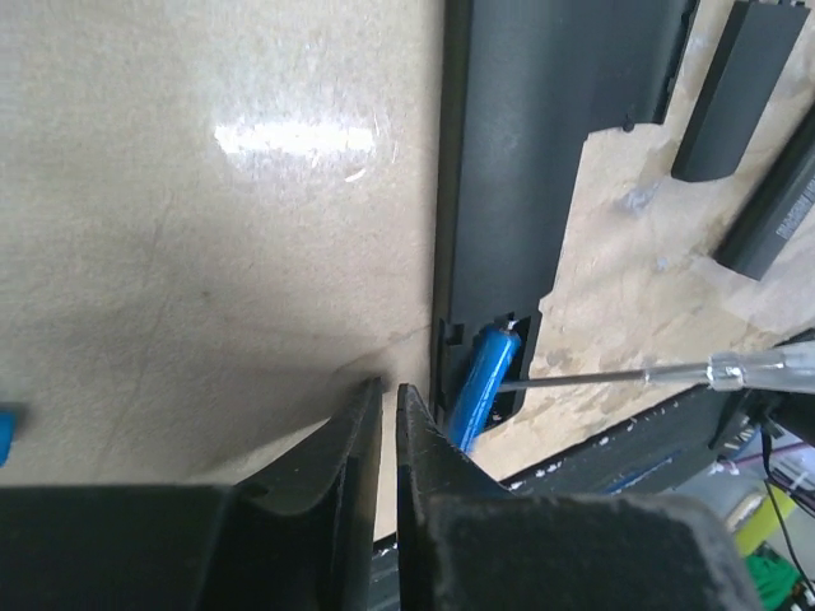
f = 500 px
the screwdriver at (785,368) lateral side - right
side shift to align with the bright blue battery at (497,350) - right by 3 cm
